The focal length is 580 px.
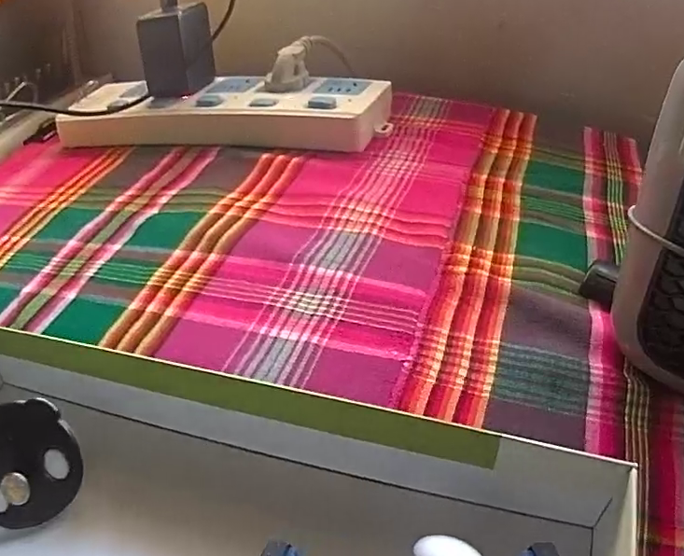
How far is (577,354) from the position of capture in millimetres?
213

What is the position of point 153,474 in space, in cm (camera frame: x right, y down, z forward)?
(-6.4, 6.2, 17.7)

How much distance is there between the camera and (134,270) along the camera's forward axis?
273 millimetres

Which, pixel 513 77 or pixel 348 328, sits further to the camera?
pixel 513 77

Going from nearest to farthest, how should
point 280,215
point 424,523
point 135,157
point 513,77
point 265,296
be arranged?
point 424,523
point 265,296
point 280,215
point 135,157
point 513,77

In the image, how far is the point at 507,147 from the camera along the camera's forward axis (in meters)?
0.367

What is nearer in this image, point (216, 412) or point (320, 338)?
point (216, 412)

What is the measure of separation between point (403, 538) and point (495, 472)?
3.4 centimetres

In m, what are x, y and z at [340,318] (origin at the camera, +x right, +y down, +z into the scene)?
(-0.001, 0.017, 0.235)

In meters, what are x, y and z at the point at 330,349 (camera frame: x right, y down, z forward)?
(-0.004, 0.027, 0.220)

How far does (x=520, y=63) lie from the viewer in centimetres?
44.0

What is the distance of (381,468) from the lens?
0.162m

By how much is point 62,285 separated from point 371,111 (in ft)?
0.701

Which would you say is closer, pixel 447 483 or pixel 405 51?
pixel 447 483

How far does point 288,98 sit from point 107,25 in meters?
0.326

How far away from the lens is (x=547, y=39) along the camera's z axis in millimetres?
420

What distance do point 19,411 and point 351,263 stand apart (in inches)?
6.13

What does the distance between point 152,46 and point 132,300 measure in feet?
0.735

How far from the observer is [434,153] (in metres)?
0.359

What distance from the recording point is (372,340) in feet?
0.735

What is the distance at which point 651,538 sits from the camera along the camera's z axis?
5.82 inches

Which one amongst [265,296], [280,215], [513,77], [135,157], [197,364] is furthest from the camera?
[513,77]
